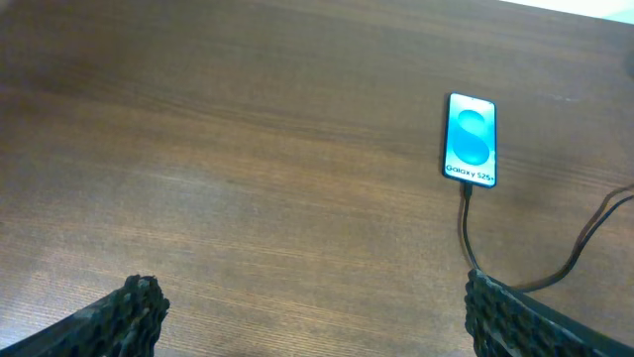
Tell me whether the phone at column 470, row 167 sits left of the fingers. Return a boolean. -> false
How far must the jaws travel forward to reach the level of the phone at column 470, row 167, in cm? Just the number. -> 34.8
